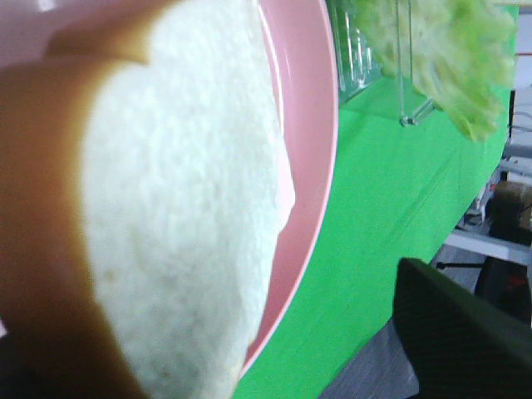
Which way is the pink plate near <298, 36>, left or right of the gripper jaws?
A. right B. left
A

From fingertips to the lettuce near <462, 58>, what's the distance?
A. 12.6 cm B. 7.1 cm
A

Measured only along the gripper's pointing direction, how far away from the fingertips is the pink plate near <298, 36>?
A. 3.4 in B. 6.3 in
A

